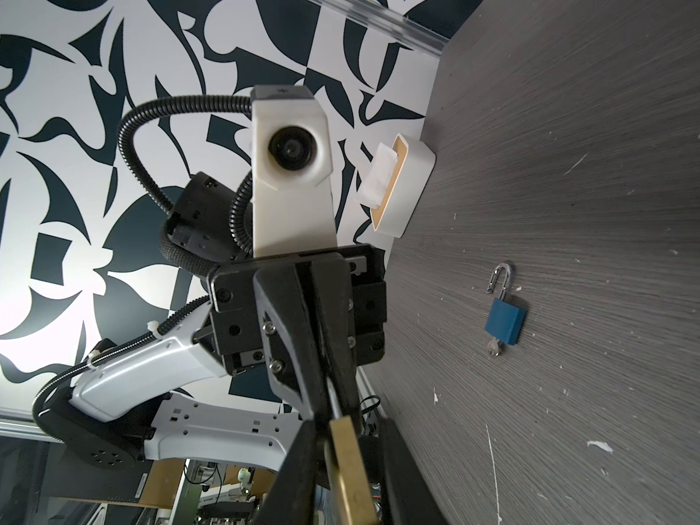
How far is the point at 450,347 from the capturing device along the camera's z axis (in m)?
0.383

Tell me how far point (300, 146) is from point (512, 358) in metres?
0.271

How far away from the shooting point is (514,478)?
0.251 metres

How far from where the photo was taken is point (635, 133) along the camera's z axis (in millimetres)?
226

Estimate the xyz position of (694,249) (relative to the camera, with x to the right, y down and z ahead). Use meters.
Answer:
(0.205, -0.008, 0.177)

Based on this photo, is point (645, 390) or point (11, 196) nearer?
point (645, 390)

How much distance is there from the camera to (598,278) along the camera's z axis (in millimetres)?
225

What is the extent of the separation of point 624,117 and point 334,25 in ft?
2.157

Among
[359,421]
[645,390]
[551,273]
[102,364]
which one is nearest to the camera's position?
[359,421]

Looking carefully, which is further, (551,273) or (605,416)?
(551,273)

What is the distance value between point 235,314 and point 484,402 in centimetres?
27.3

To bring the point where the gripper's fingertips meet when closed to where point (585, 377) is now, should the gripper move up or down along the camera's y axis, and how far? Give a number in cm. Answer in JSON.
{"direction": "down", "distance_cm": 2.8}

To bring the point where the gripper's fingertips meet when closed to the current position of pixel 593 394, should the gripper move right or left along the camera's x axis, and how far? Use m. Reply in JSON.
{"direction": "right", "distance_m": 0.174}

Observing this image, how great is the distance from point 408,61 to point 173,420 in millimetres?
830

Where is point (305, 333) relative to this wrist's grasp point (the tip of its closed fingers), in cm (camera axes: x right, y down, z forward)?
(-1.6, -2.5, 2.3)

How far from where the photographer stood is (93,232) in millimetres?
625

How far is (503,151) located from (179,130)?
641 mm

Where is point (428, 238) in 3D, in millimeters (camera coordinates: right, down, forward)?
(138, -40, 521)

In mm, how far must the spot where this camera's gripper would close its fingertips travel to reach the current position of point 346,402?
9

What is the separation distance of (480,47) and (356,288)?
52.7 centimetres

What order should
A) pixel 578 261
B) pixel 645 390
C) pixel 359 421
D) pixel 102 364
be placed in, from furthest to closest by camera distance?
pixel 102 364 → pixel 578 261 → pixel 645 390 → pixel 359 421

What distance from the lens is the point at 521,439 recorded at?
25.3 centimetres

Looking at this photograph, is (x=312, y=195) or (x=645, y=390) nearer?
(x=312, y=195)

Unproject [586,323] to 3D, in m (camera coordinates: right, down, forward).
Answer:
(0.181, 0.044, 0.225)

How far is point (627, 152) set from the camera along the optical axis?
228 mm

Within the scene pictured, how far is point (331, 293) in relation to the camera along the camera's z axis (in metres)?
0.136

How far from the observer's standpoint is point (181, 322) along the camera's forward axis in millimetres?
311
